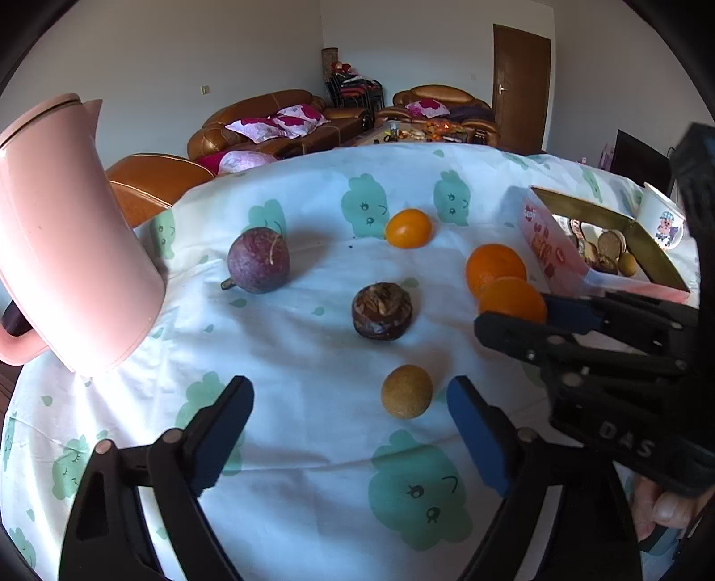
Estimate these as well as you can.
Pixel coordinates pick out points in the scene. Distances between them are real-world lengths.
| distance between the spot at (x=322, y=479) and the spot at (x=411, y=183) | 9.9 inches |
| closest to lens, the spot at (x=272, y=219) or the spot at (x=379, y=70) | the spot at (x=272, y=219) |
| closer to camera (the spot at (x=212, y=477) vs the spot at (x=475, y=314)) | the spot at (x=212, y=477) |
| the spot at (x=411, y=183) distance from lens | 9.5 inches |
